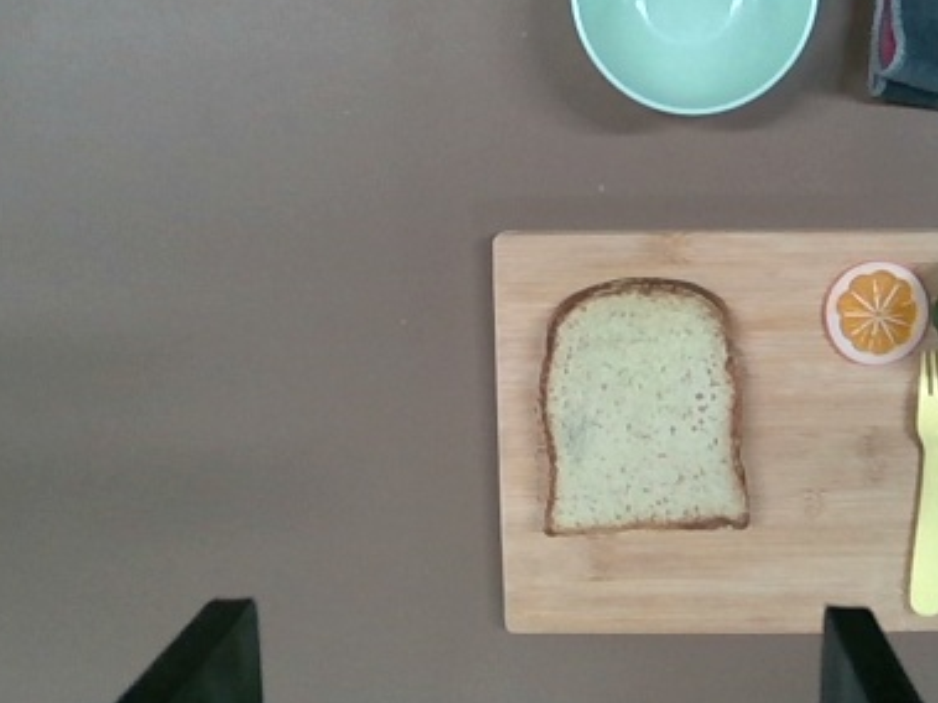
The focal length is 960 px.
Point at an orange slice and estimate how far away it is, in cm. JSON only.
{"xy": [879, 308], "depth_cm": 52.7}
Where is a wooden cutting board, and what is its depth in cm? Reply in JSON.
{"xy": [830, 424], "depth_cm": 54.4}
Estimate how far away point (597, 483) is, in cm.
54.9
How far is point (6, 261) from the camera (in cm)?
54.4
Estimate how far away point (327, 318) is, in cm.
54.8
